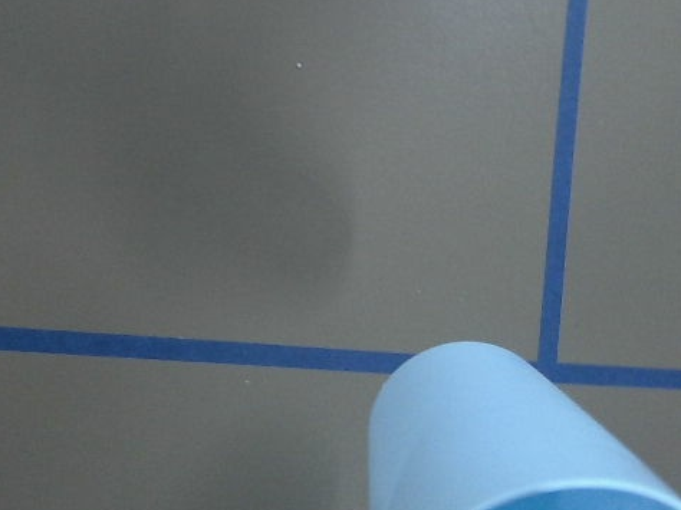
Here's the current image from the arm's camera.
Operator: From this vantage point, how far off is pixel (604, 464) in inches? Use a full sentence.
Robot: Looking through the camera, pixel (604, 464) is about 5.7 in away.
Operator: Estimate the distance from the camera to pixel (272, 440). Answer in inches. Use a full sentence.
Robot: The picture puts pixel (272, 440) at a depth of 11.9 in.
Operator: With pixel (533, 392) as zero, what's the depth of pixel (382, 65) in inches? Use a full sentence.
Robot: Relative to the camera, pixel (382, 65) is deeper than pixel (533, 392) by 5.1 in.
